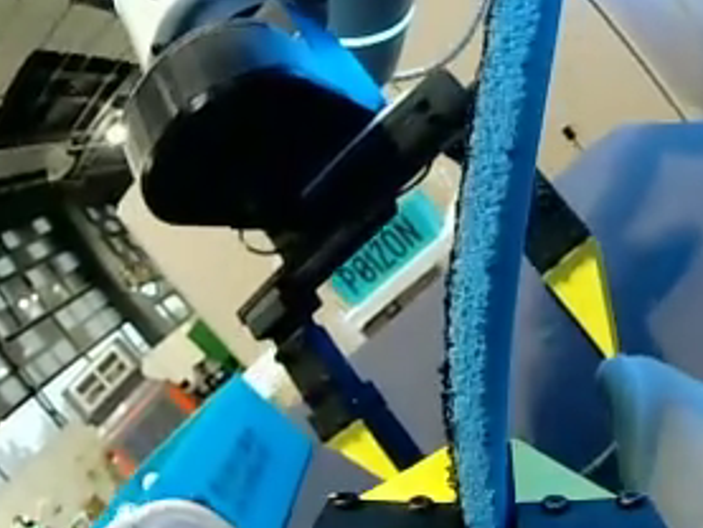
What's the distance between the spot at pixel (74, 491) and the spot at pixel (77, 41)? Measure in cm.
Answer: 560.7 cm
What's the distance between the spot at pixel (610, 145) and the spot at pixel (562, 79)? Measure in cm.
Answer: 126.1 cm
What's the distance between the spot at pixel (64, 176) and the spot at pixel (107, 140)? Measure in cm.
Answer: 102.1 cm
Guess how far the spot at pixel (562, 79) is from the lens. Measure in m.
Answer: 1.835 m
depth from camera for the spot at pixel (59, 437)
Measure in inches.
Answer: 235.9 in
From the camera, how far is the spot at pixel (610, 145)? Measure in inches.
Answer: 29.5 in
